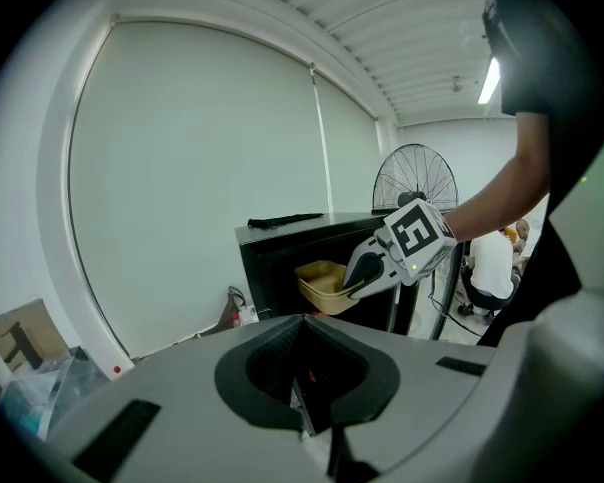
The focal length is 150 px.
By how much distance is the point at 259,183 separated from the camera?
961 mm

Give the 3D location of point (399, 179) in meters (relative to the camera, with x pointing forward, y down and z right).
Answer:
(0.953, -0.453, 0.717)

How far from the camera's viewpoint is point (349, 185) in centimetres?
169.3

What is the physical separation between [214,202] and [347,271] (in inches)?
32.27

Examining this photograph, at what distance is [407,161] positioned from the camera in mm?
881

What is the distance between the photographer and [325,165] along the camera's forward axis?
138.8 centimetres

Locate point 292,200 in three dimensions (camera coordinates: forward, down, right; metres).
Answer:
(1.161, -0.324, -0.075)

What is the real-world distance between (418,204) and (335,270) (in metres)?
0.272

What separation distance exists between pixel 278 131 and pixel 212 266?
107.5 cm

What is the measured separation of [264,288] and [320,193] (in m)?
1.286

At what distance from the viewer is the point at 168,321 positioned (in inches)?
23.66

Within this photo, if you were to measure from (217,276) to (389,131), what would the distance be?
11.715 ft

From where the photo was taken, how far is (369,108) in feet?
6.619

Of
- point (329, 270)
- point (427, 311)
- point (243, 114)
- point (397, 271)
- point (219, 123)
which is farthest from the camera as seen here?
point (427, 311)

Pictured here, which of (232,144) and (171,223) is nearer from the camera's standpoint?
(171,223)

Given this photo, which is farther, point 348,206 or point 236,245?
point 348,206

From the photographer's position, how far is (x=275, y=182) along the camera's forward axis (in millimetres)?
1041

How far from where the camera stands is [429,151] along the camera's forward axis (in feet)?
2.507

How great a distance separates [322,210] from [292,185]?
40.3 centimetres

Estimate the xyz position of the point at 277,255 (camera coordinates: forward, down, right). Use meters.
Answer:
(0.216, 0.020, -0.035)

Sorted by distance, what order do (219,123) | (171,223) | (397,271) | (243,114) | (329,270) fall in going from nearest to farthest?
(397,271) < (329,270) < (171,223) < (219,123) < (243,114)

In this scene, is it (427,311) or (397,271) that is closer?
(397,271)

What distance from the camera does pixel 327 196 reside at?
1437 millimetres
